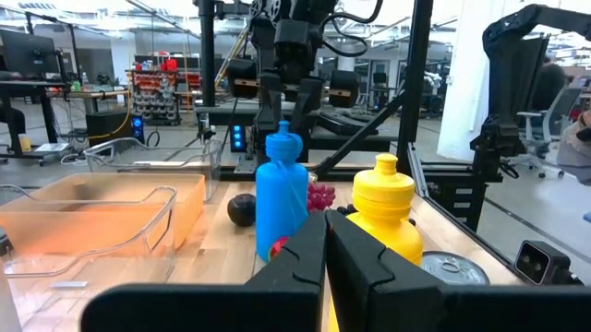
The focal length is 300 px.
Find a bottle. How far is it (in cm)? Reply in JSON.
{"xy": [282, 175], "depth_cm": 38.3}
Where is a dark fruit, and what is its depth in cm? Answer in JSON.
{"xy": [241, 204], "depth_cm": 52.3}
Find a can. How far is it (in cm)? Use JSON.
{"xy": [450, 266], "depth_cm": 37.8}
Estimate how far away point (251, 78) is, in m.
0.436
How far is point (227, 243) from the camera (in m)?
0.476
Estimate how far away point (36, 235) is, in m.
0.421
